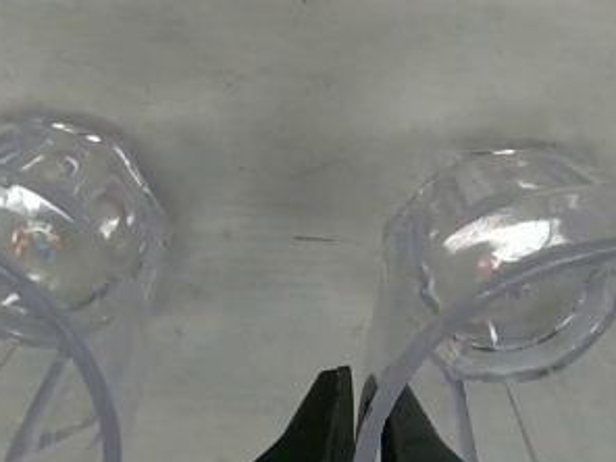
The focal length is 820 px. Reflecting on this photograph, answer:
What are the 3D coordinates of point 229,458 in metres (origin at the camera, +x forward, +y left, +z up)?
(0.243, 0.023, -0.068)

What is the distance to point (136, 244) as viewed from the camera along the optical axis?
0.709 ft

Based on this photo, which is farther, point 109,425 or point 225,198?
point 109,425

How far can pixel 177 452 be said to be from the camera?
242 mm

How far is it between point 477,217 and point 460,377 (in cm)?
4.7

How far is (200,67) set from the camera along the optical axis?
0.200 m

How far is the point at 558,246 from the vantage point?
0.200 m

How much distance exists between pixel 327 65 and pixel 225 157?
3.4cm

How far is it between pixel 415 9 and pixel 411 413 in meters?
0.109

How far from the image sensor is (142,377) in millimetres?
233

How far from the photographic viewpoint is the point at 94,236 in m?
0.213

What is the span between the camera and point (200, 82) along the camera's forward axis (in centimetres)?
20.1

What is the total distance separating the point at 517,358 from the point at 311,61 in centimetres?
9.6

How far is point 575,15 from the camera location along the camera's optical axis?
19.1 cm

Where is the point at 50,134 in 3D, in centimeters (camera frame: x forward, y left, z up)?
(20.7, 6.3, 2.4)

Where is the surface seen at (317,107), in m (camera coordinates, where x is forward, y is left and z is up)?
(0.202, -0.003, 0.030)

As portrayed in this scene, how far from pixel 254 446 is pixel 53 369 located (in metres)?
0.061

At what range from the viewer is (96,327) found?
222mm

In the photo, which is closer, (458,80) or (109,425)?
(458,80)

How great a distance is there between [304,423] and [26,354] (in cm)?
13.9
